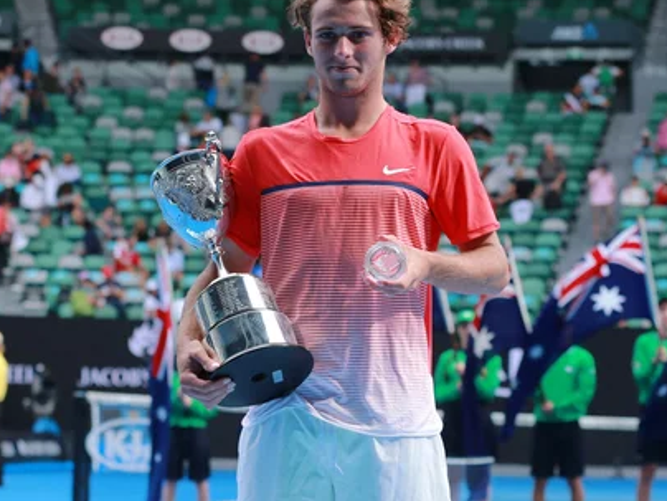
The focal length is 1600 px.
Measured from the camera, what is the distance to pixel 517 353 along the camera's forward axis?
49.3ft

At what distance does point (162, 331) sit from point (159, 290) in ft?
1.31

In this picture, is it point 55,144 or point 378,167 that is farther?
point 55,144

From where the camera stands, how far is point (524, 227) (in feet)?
87.3

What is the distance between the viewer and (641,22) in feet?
113

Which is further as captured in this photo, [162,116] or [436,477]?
[162,116]

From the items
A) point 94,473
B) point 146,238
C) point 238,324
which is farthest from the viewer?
point 146,238

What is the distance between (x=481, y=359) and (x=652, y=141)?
51.1 ft

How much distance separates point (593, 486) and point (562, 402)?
7.46 metres

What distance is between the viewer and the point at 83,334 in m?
22.3

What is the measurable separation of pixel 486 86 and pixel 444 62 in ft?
3.33

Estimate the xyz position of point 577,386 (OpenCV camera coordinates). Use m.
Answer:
(2.10, 1.17, 13.83)

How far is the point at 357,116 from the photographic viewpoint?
4042 mm

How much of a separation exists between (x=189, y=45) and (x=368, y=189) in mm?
30458

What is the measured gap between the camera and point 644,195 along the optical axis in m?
26.5

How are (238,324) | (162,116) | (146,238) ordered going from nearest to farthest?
(238,324)
(146,238)
(162,116)

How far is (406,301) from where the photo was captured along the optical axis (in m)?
3.96

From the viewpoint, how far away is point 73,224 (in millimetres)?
26856

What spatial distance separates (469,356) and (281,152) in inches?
412

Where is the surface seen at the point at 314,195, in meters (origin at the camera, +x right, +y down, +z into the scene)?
(-0.05, -0.13, 3.94)

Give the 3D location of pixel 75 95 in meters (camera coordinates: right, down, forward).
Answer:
(-5.10, -3.06, 31.57)

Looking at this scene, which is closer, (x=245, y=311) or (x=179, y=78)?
(x=245, y=311)

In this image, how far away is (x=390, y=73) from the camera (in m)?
33.1
